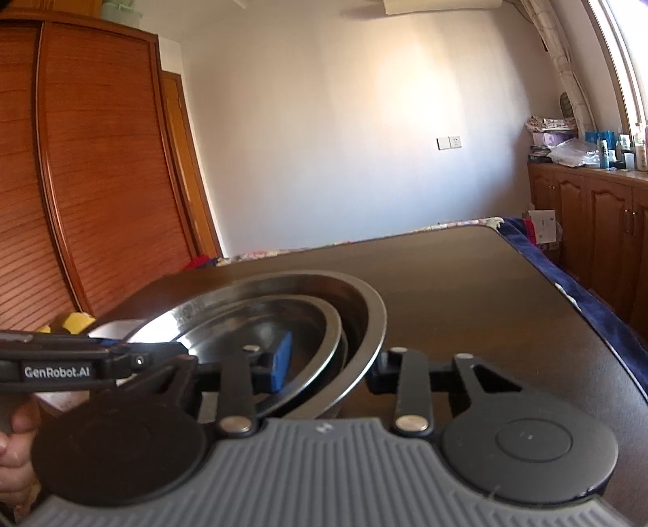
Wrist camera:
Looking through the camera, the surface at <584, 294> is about 0.62 m away.
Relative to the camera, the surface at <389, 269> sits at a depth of 0.35 m.
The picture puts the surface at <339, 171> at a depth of 2.11 m.
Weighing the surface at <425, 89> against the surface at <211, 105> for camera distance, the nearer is the surface at <425, 89>.
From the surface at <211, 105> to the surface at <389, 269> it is 2.47 m.
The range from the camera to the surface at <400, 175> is 2.02 m.
